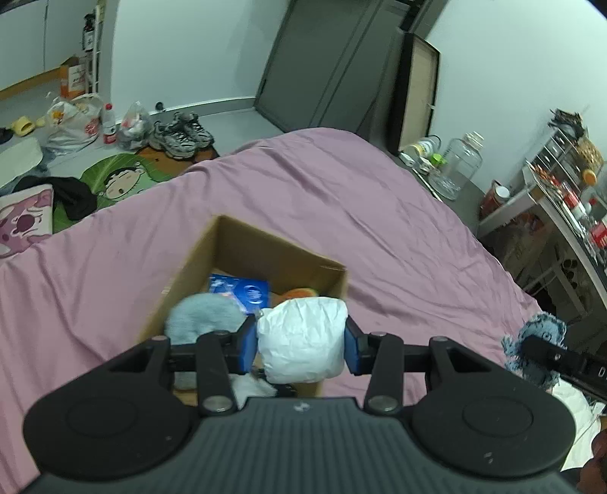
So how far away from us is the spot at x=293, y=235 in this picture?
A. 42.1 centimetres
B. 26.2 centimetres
A
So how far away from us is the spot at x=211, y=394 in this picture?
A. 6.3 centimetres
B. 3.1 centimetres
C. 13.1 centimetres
A
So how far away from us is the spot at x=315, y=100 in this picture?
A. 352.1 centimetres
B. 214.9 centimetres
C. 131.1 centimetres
C
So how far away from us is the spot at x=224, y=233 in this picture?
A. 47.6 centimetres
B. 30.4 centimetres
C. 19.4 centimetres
B
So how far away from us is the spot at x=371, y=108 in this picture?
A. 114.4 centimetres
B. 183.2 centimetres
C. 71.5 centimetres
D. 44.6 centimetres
A
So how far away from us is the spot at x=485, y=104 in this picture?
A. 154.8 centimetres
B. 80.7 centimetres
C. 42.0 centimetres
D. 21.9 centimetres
B
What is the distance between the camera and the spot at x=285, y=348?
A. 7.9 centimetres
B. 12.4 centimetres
B
